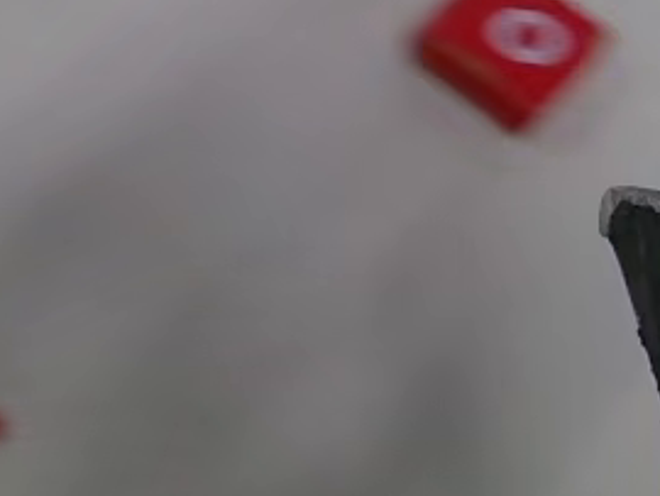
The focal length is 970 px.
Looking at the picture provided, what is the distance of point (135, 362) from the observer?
5.90 inches

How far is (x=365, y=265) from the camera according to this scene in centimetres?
16.6

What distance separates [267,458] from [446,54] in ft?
0.28

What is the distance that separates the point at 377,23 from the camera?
19.5 centimetres

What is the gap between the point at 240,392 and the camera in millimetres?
152

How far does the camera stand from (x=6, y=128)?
16.7 centimetres

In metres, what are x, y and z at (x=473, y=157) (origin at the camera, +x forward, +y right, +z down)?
(0.183, 0.026, -0.017)

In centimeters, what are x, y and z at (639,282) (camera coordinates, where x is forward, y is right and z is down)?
(10.4, 3.1, 0.3)

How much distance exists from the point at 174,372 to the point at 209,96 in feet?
0.18

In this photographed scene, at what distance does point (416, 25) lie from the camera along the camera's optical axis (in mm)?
197

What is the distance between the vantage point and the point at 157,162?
0.559ft

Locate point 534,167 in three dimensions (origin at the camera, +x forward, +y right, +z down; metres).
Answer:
(0.183, 0.037, -0.015)

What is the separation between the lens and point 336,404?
0.15 m

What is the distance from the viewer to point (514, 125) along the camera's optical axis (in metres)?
0.19

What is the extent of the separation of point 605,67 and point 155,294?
0.335 ft
